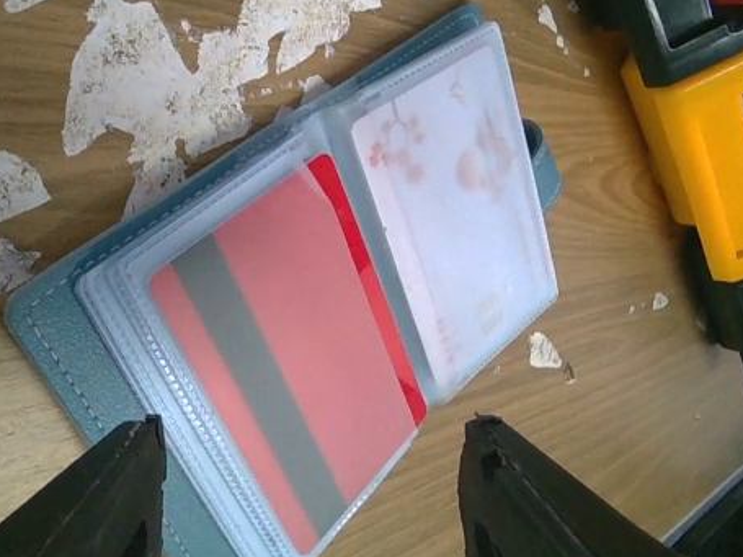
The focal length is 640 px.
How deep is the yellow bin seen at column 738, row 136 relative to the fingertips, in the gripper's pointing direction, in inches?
6
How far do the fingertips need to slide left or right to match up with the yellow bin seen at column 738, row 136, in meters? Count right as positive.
0.16
